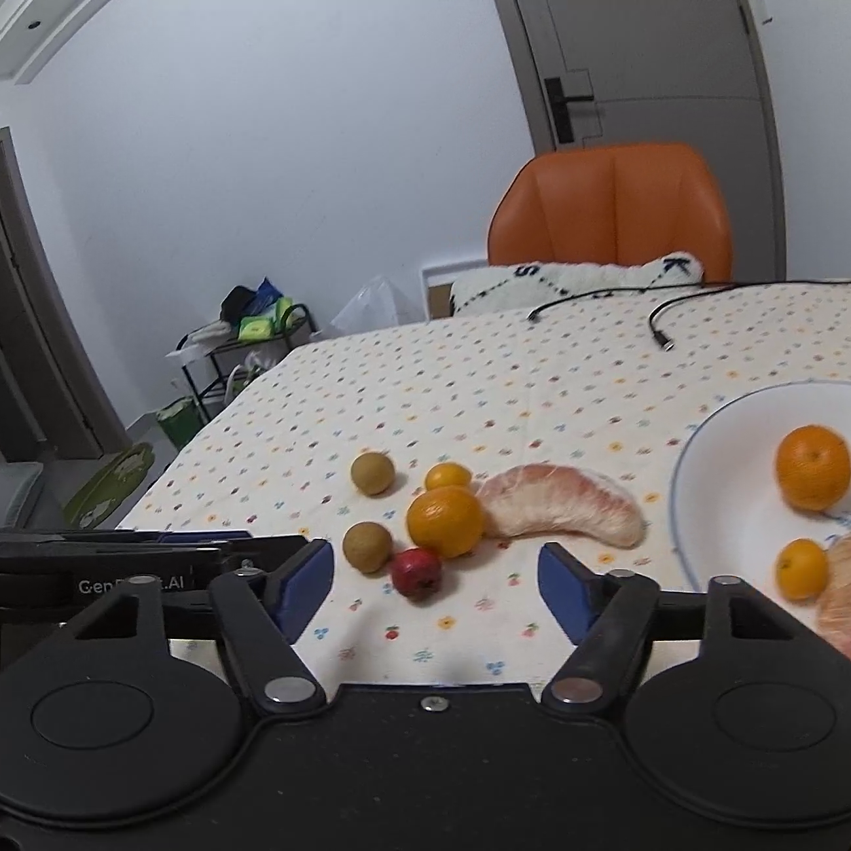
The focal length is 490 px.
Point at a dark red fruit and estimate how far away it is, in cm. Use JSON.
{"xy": [414, 568], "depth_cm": 22.1}
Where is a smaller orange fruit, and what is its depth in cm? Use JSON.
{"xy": [804, 560], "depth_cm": 14.8}
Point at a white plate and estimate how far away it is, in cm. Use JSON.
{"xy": [731, 518], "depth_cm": 19.9}
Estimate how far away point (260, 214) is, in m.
1.747
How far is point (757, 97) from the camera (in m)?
1.081
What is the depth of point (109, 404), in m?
2.356
